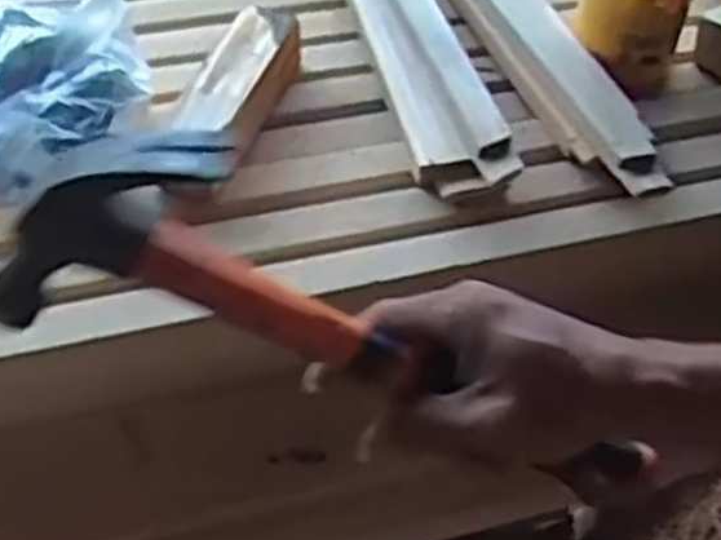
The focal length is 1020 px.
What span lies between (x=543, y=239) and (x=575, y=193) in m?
0.051

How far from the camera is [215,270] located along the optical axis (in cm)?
43.3

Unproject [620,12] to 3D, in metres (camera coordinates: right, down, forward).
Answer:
(0.212, -0.210, 0.806)

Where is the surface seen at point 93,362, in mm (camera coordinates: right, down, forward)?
(-195, 67, 771)

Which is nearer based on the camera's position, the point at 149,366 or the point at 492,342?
the point at 492,342

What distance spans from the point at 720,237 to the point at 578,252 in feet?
0.409

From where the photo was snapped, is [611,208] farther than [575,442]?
Yes

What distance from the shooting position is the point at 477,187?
0.771 meters

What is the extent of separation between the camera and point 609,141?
2.522 ft

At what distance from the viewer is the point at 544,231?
0.781 metres

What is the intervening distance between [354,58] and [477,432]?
0.522 m

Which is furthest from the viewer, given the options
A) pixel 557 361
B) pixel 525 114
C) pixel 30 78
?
pixel 525 114

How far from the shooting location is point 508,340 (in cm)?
44.8

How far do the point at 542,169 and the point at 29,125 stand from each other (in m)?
0.394

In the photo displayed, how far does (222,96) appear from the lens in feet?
2.571

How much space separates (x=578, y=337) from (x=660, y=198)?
1.147 ft

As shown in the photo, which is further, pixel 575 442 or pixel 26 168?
pixel 26 168

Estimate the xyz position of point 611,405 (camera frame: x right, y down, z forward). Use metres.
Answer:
(0.114, 0.061, 0.456)

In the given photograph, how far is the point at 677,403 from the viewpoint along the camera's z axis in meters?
0.459

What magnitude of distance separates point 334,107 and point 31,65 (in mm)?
240

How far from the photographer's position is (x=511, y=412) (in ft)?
1.469

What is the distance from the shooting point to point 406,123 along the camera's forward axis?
2.662ft

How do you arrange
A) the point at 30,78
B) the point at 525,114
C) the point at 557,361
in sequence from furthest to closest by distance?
the point at 525,114 > the point at 30,78 > the point at 557,361
